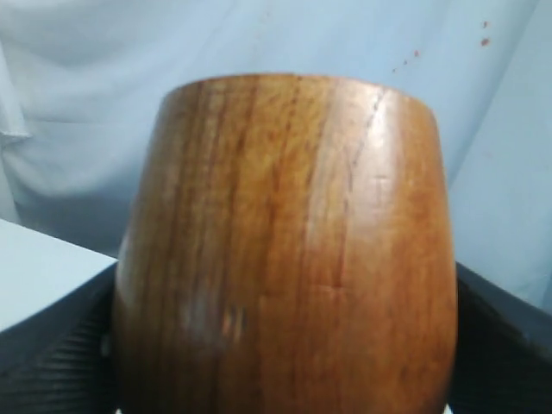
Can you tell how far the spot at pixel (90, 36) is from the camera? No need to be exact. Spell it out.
Sixty-seven centimetres
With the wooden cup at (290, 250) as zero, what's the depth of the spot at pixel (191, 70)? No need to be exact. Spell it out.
Fifty-nine centimetres
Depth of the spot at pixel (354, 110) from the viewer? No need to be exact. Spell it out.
Eight centimetres
